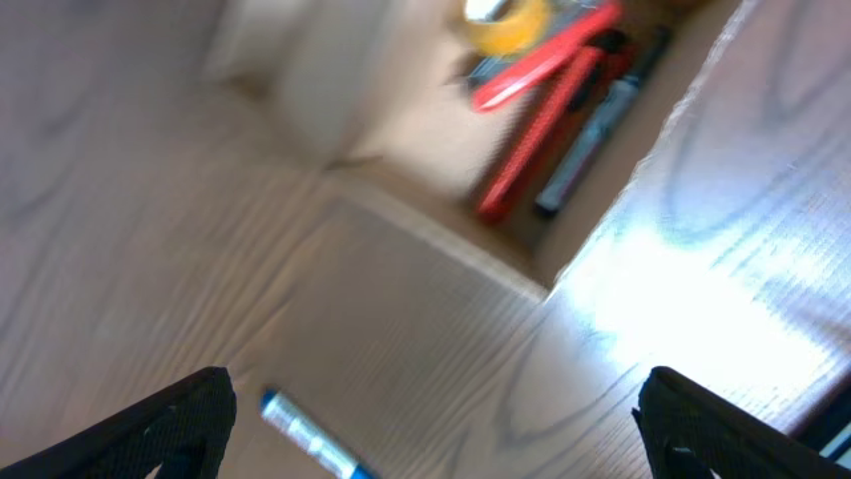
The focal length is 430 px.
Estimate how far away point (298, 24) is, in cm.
31.1
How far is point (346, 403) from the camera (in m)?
0.37
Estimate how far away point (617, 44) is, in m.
0.28
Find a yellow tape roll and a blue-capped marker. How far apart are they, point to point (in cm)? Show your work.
Yellow tape roll: pixel (503, 37), depth: about 26.3 cm
Blue-capped marker: pixel (282, 414), depth: about 37.0 cm
Difference across the image: about 32.3 cm
Depth difference = 37.0 - 26.3 = 10.7 cm
Straight-line distance = sqrt(difference across the image^2 + depth difference^2) = sqrt(32.3^2 + 10.7^2) = 34.0 cm
